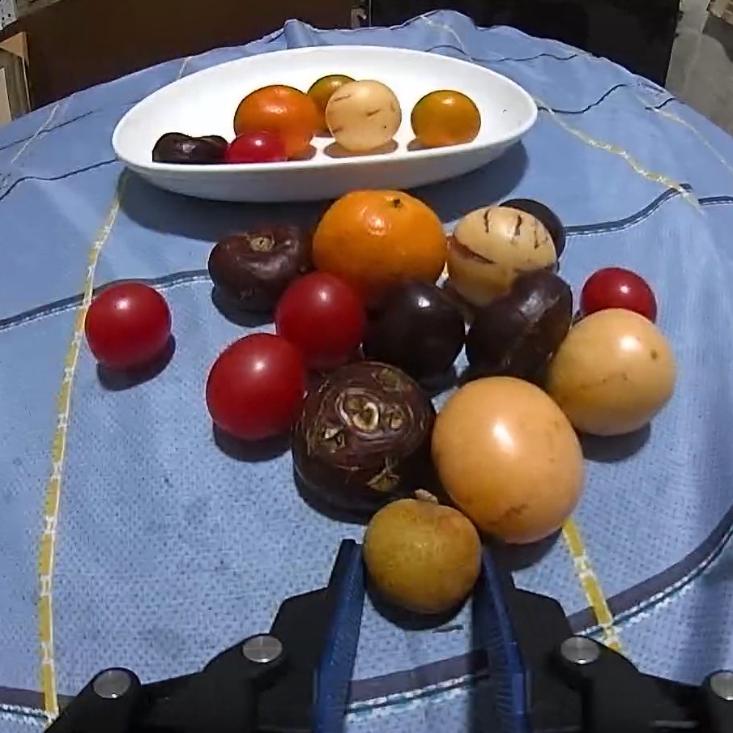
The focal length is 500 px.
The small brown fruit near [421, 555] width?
1.1 inches
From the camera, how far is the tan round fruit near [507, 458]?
4.4 inches
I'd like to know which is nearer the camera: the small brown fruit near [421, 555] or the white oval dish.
the small brown fruit
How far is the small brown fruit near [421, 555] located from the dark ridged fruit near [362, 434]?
1.4 inches
